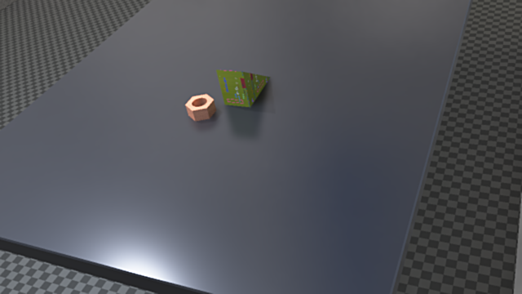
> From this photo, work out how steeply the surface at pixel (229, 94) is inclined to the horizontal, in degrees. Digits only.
90
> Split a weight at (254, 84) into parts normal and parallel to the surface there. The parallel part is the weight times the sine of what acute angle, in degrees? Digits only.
90
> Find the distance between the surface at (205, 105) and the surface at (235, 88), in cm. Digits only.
5.2
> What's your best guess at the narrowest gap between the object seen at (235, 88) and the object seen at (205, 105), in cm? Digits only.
1.8
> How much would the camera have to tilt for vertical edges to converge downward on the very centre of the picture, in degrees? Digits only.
52
